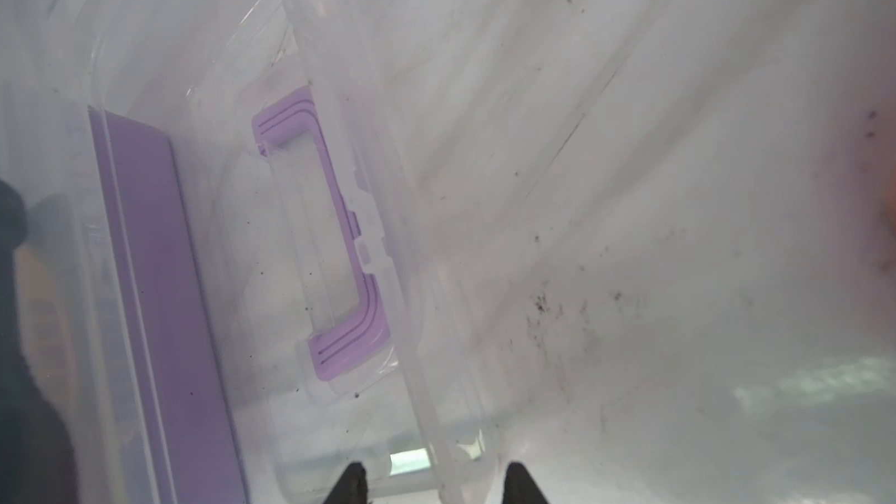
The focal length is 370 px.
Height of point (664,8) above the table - 0.00 m
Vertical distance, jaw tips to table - 0.05 m
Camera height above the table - 0.13 m
